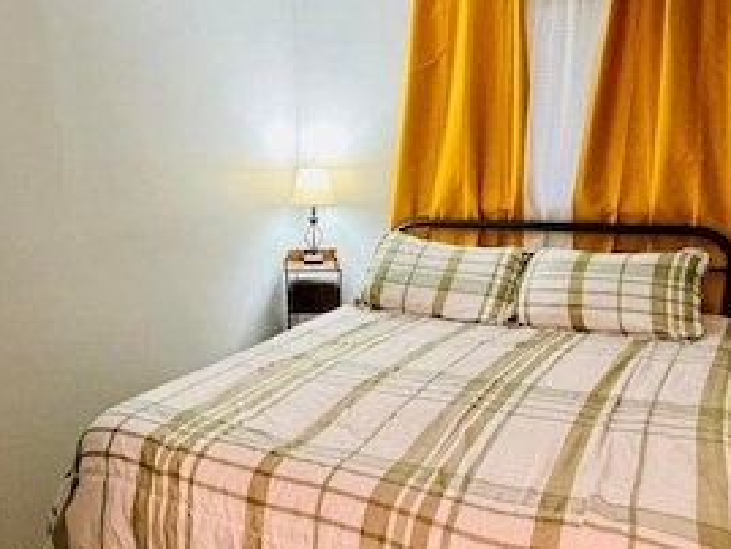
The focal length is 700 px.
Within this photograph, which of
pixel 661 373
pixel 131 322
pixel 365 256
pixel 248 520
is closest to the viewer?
pixel 248 520

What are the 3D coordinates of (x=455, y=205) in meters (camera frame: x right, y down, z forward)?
(0.41, -0.30, 3.36)

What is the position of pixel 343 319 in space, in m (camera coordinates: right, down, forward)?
(-0.10, 0.20, 2.82)

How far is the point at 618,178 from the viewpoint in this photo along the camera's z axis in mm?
3099

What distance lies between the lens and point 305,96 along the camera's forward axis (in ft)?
12.3

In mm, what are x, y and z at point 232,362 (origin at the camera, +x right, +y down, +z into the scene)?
(-421, 289, 2151)

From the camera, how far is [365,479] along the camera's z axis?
1.40m

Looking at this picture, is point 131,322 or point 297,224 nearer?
point 131,322

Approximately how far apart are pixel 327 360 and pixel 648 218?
162 centimetres

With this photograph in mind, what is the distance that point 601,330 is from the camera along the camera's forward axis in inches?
105

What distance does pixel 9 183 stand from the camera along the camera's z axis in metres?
2.21

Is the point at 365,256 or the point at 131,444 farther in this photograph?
the point at 365,256

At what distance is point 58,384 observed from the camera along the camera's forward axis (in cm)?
240

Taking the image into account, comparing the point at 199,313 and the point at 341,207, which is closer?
the point at 199,313

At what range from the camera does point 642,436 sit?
166cm

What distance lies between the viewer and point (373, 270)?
3.08 m

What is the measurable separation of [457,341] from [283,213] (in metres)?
1.55

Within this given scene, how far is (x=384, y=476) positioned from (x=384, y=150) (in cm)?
243

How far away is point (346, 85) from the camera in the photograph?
3658 mm

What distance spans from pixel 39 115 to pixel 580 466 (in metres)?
1.97

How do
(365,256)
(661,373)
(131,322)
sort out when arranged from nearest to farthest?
(661,373) → (131,322) → (365,256)

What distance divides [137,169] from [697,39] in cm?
226

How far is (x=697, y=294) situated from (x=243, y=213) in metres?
2.00
